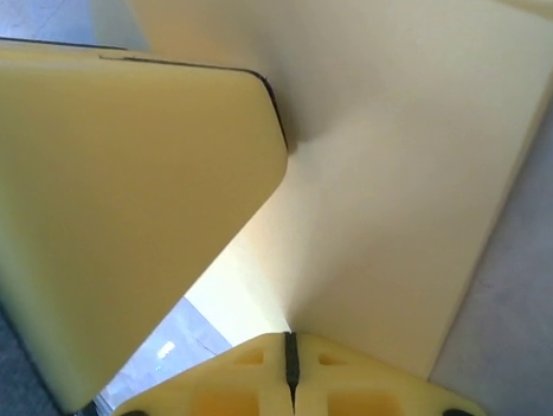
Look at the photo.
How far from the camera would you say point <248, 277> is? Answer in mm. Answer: Approximately 101 millimetres
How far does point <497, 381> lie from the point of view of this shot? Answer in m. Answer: Approximately 0.062 metres
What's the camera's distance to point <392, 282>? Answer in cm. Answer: Approximately 6.9 centimetres
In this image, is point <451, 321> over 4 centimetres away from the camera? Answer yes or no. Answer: Yes
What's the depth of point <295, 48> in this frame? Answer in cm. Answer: Approximately 6.4 centimetres
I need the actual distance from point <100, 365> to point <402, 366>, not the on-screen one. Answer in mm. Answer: Approximately 48 millimetres
